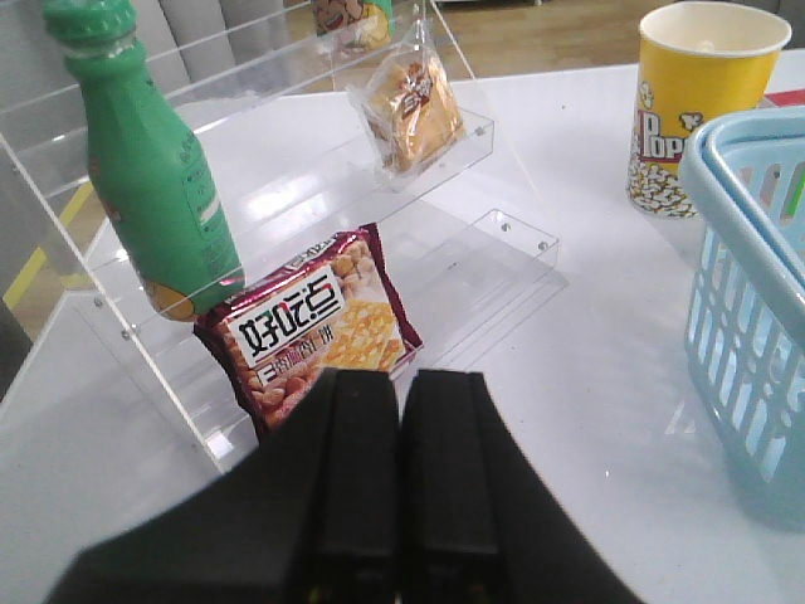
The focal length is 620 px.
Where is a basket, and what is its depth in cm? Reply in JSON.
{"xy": [731, 374], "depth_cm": 40.7}
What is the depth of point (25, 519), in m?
0.432
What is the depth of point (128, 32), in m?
0.317
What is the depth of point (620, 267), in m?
0.573
